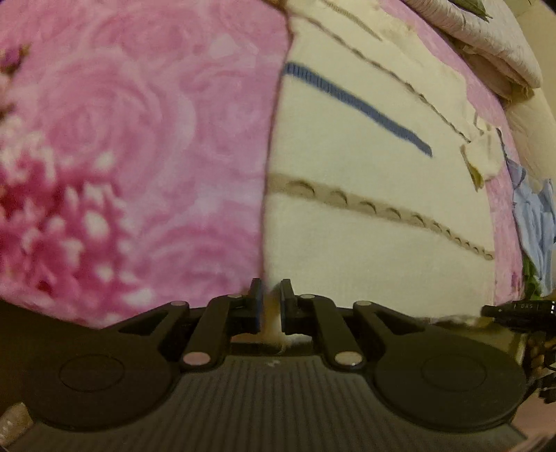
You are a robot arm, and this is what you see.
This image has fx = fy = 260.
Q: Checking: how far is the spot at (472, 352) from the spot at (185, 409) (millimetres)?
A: They're about 76 millimetres apart.
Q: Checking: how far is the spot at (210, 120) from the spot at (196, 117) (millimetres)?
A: They're about 9 millimetres apart.
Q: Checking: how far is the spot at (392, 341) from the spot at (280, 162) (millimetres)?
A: They're about 136 millimetres apart.
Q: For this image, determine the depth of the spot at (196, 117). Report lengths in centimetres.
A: The camera is 15.3 centimetres from the spot at (196, 117).
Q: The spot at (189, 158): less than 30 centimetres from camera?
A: yep
